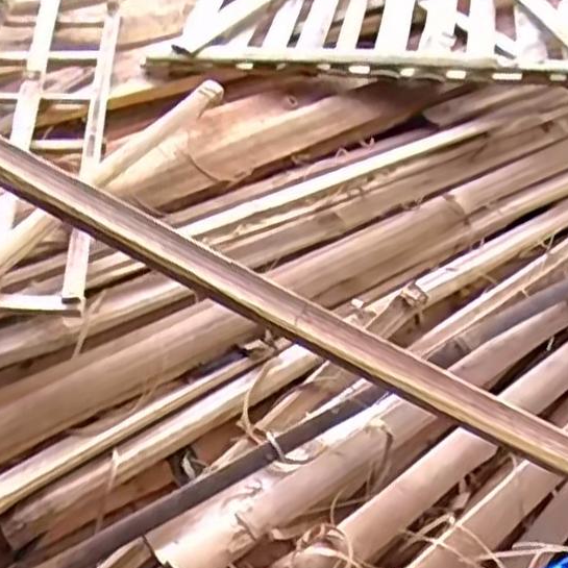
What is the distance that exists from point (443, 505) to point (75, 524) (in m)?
0.27

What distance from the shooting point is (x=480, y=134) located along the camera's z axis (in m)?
0.80

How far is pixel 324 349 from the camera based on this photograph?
1.009 feet

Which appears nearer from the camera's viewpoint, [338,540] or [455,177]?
[338,540]

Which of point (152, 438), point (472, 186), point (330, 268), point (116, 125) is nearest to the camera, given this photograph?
point (152, 438)

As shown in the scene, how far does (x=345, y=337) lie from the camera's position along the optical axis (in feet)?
1.04

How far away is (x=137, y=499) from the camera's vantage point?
0.59 metres

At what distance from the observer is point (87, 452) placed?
58.3cm

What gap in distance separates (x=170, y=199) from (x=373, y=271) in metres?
0.19

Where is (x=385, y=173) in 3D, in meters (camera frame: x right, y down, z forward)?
(0.099, -0.108, 0.777)

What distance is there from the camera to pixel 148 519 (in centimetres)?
55.9

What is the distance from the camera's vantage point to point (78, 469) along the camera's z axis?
579 mm

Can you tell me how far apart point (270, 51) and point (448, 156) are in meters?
0.22

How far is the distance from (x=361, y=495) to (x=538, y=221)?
34.4 centimetres

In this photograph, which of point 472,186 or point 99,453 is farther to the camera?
point 472,186

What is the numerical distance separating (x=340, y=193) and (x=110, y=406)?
294 mm

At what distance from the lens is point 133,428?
0.60 metres

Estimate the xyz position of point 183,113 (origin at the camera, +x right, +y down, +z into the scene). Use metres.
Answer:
(-0.094, -0.161, 0.752)

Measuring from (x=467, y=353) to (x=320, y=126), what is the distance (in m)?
0.28

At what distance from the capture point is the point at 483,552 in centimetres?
54.3

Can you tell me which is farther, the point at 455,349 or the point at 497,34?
the point at 497,34

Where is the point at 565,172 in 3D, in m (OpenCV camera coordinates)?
(0.282, -0.112, 0.791)

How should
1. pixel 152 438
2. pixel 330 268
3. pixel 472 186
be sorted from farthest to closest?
pixel 472 186, pixel 330 268, pixel 152 438
